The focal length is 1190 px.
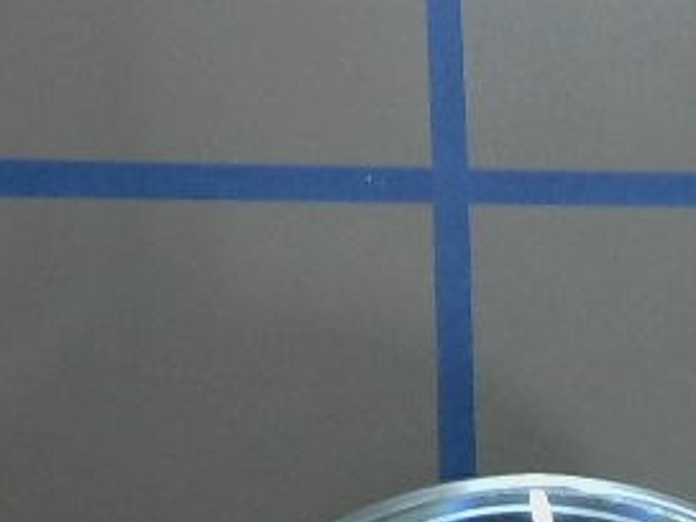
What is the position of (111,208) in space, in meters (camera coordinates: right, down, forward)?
(-0.062, -0.014, 0.316)

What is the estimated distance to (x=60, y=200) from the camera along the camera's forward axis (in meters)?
0.315

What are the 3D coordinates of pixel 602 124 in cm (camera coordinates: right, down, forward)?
(7.2, -3.9, 33.3)

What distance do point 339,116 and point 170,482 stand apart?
0.107 m

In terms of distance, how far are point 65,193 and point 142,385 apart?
2.13 inches

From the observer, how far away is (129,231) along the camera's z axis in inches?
12.42

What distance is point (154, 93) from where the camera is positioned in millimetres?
321

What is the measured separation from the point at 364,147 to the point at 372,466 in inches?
3.40

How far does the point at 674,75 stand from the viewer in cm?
33.7

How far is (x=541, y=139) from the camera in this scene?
33.0cm

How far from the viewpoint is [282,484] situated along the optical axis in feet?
1.015

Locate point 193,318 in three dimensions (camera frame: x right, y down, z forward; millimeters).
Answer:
(-40, 15, 314)

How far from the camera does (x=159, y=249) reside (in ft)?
1.035

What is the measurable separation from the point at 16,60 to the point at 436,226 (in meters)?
0.119

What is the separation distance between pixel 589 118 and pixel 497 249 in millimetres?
47

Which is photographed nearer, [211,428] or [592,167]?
[211,428]

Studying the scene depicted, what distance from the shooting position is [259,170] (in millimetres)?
321

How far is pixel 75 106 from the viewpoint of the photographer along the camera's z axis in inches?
12.55
